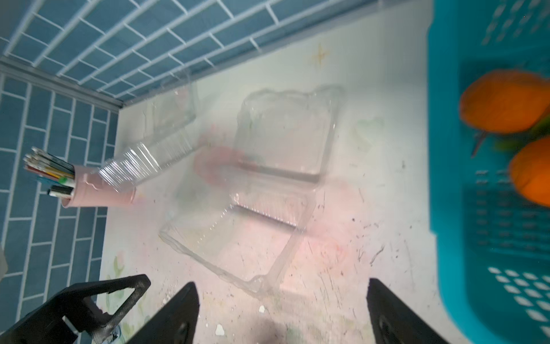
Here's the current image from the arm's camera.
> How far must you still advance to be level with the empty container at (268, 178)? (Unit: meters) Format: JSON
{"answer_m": 0.232}
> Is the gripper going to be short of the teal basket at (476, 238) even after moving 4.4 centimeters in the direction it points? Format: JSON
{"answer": true}
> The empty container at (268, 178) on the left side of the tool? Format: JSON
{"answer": true}
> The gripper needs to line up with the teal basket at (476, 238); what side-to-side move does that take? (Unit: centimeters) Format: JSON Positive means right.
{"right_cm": 20.4}
